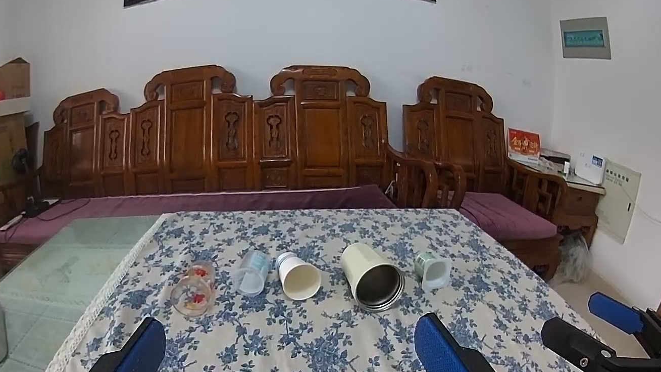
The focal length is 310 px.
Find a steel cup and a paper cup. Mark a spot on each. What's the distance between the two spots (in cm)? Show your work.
Steel cup: pixel (373, 277), depth ≈ 52.6 cm
Paper cup: pixel (299, 275), depth ≈ 54.7 cm
Difference across the image ≈ 13.0 cm
Depth difference = 54.7 − 52.6 = 2.1 cm
Straight-line distance = √(difference across the image² + depth difference²) = √(13.0² + 2.1²) = 13.2 cm
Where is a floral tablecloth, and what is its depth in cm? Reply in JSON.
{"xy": [302, 368], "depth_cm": 40.3}
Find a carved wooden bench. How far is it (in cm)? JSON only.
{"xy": [241, 150], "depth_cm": 156.8}
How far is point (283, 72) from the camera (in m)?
1.47
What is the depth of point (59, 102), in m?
1.49
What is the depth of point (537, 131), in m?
1.53
